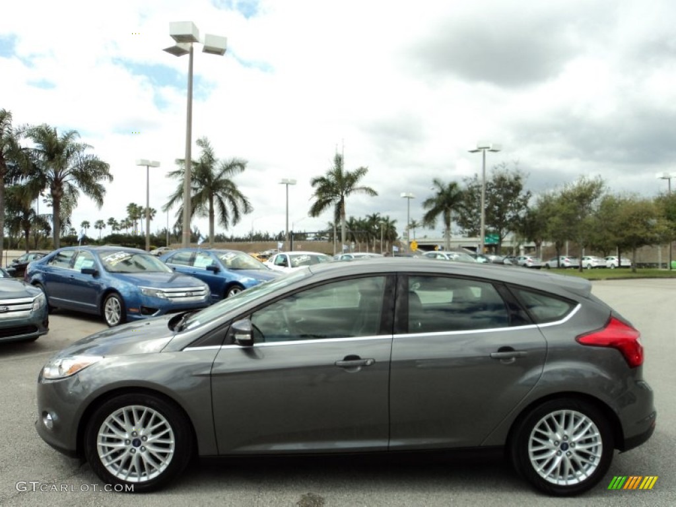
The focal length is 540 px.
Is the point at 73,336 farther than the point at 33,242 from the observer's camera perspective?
No

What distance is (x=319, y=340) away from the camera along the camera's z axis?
11.3 feet

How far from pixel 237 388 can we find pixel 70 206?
29639mm

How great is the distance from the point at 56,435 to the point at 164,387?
0.82m

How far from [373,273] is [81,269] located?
828 centimetres

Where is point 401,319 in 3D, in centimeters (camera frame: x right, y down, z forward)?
(41, 43, 351)

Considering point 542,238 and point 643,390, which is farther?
point 542,238

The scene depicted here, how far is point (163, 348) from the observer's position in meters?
3.46

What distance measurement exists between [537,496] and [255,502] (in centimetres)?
179

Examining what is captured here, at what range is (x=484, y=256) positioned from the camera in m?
29.7

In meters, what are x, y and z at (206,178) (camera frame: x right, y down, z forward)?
(-8.15, -4.66, 33.53)

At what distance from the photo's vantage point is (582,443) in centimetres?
342

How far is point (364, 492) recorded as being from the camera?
3.47 metres

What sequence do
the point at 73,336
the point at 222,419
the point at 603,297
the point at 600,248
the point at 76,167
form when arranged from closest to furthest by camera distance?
1. the point at 222,419
2. the point at 73,336
3. the point at 603,297
4. the point at 76,167
5. the point at 600,248

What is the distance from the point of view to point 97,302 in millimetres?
9938

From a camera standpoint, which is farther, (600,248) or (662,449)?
(600,248)

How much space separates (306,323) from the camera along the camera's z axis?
3523 millimetres

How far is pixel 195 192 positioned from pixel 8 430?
30.2 metres

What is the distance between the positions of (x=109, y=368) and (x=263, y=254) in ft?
206

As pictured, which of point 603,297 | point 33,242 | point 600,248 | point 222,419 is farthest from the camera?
point 33,242

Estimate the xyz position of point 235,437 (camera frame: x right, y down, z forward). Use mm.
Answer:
(-642, 1149, 3369)

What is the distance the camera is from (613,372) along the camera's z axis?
135 inches

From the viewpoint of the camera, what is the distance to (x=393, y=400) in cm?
335
